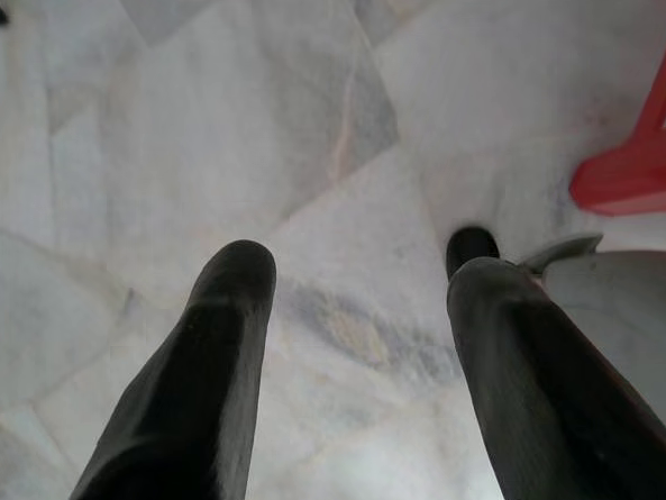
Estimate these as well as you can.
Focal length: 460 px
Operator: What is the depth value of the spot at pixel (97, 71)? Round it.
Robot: It's 72 cm away.
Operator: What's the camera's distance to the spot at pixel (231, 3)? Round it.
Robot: Maybe 67 cm.
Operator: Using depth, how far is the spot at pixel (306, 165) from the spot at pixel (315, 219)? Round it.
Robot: I get 8 cm.
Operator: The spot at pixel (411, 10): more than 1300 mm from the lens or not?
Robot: No.
